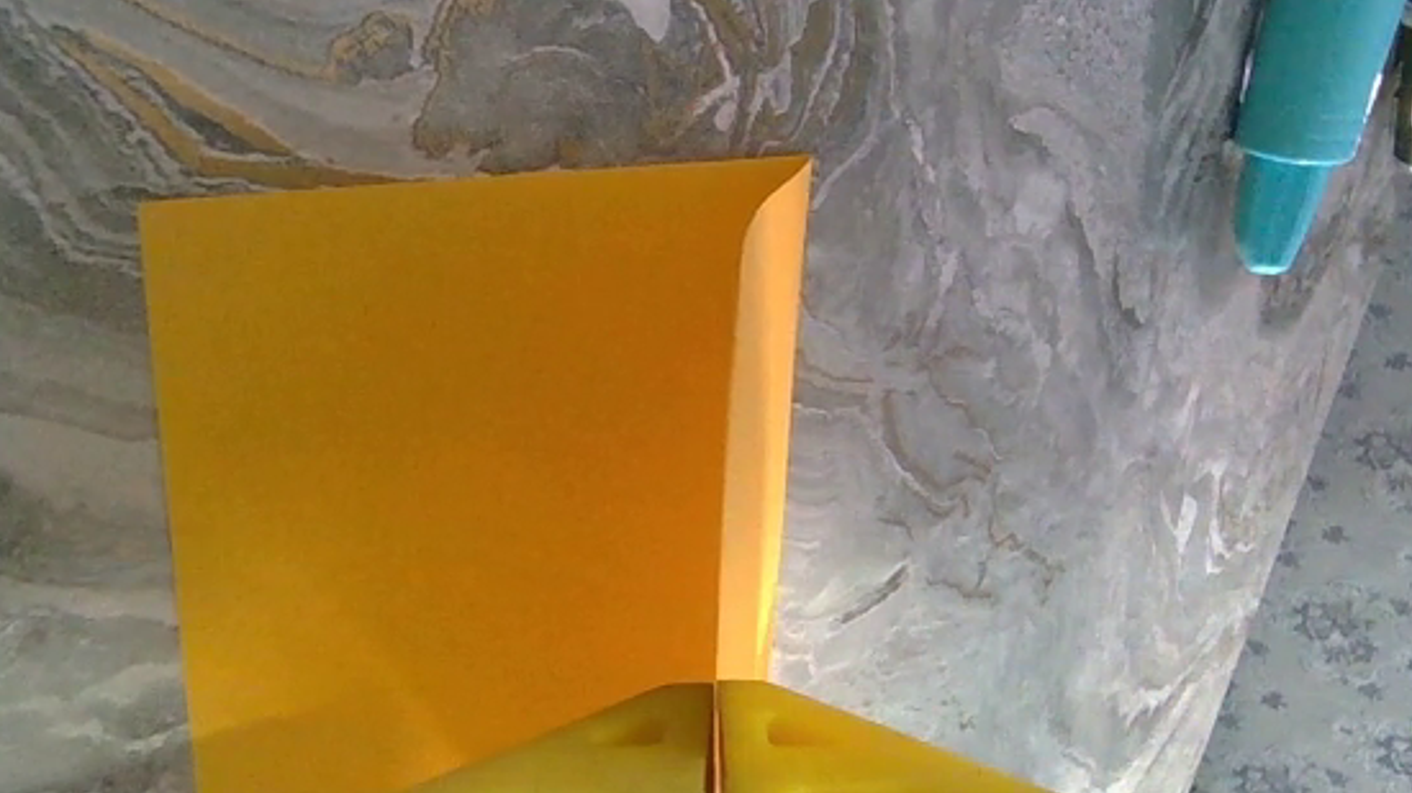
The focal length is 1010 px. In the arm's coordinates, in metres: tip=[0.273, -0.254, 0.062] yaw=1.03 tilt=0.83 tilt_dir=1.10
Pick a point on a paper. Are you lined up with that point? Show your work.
Paper: pixel (476, 414)
Where the gripper would land if lowered vertically: (526, 614)
Gap right in the picture ≈ -0.001 m
Gap up in the picture ≈ 0.023 m
Picture right, in the arm's axes = (cos(yaw), sin(yaw)) = (cos(1.03), sin(1.03)) = (0.515, 0.857)
Picture up, in the arm's axes = (-sin(yaw), cos(yaw)) = (-0.857, 0.515)
Move = gap right · picture right + gap up · picture up = -0.001 · (0.515, 0.857) + 0.023 · (-0.857, 0.515) = (-0.020, 0.011) m
Target = tip + move = (0.273, -0.254) + (-0.020, 0.011) = (0.253, -0.243) m
Distance to move = √((-0.020)² + 0.011²) = 0.023 m
Lined up (within 0.02 m)? 0.023 ≥ 0.02, so no
